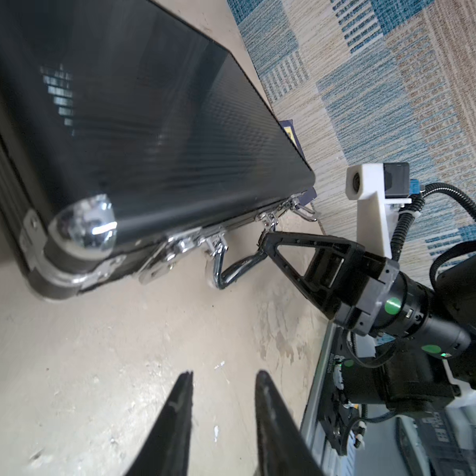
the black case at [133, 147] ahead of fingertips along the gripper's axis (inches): 2.4
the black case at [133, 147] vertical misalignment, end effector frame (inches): 2.6 up
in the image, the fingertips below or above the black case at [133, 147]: below
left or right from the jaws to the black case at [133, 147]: left
